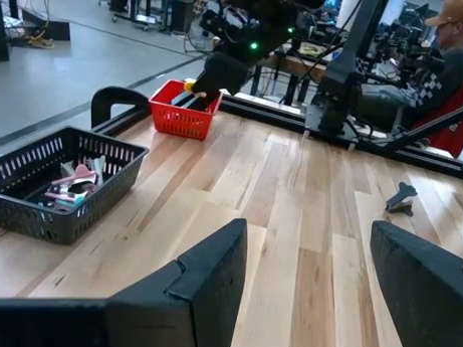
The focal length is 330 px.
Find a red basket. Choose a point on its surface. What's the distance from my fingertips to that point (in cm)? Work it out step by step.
Where the fingertips would meet: pixel (311, 240), depth ~ 11.0 cm
Red basket: pixel (184, 122), depth ~ 57.8 cm
Forward = object depth - fingertip depth = 57.8 - 11.0 = 46.8 cm
Right of the fingertips ~ -18.3 cm
Down from the fingertips ~ -12.9 cm
Total distance = sqrt(forward**2 + right**2 + down**2) = sqrt(46.8**2 + (-18.3)**2 + (-12.9)**2) = 51.9 cm
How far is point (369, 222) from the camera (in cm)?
49.9
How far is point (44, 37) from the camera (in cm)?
338.4
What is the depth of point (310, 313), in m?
0.327
